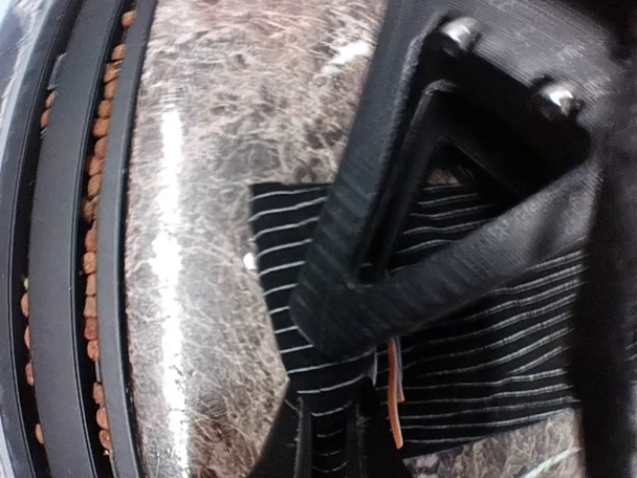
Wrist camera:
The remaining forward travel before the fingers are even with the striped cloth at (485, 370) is 15 mm.
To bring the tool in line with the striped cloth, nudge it right.
